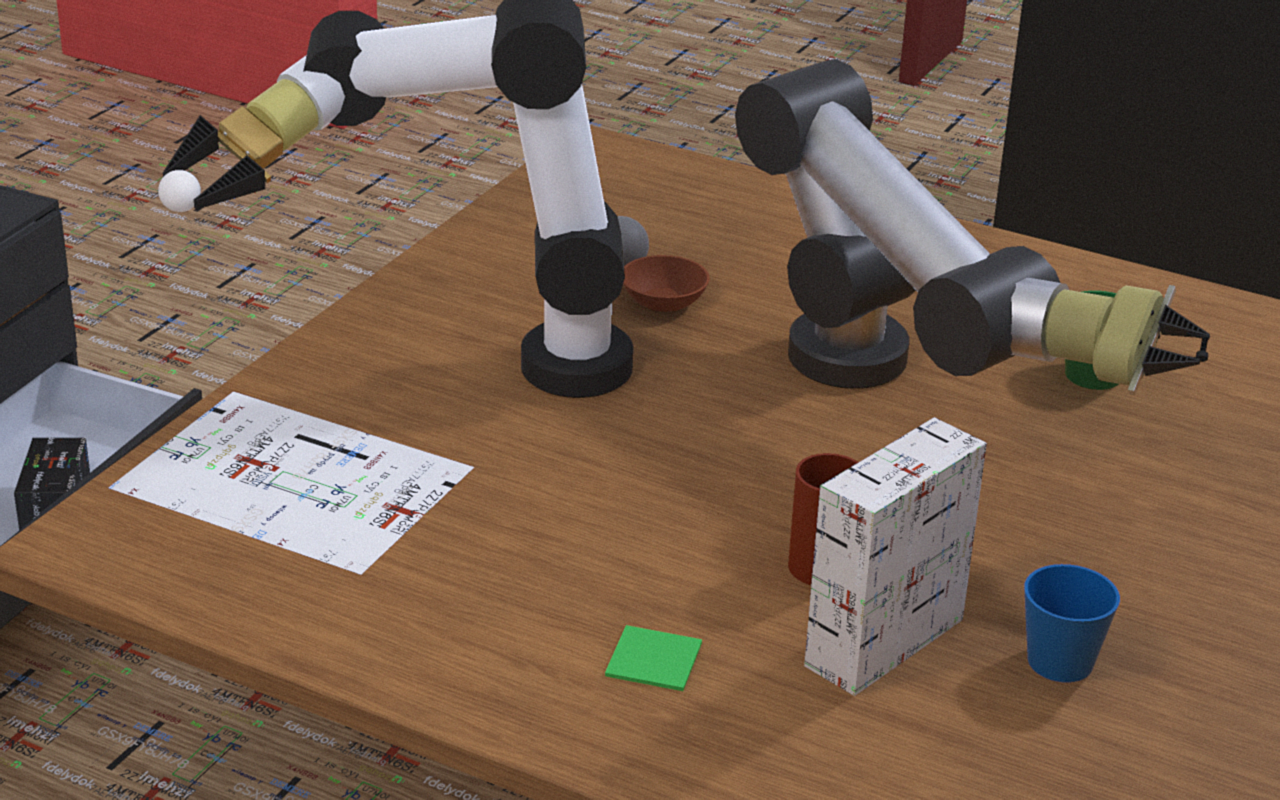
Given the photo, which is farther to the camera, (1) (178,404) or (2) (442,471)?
(1) (178,404)

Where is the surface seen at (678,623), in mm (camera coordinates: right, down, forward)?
(36, 206, 2014)

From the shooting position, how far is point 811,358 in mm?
2375

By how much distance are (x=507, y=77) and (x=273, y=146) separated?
0.290 metres

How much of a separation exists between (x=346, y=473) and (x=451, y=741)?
16.82 inches

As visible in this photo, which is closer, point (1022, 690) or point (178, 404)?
point (1022, 690)

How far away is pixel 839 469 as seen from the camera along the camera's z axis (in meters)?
2.071

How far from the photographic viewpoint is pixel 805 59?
4.717m

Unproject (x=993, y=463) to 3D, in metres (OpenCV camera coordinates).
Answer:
(0.366, 0.066, 2.261)

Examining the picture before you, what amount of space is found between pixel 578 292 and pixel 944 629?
0.546 m

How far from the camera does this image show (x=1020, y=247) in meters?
2.150

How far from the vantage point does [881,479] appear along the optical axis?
187.2 cm

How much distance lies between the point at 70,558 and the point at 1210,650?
42.06 inches

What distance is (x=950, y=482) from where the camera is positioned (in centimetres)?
190.7

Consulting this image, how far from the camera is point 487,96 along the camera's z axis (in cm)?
449.9

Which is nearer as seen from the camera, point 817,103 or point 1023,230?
point 817,103

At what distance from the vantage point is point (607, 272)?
7.458ft

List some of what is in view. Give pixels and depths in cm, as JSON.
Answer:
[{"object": "ball", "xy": [179, 190], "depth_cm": 223.5}, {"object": "tile", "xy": [654, 658], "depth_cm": 196.2}]
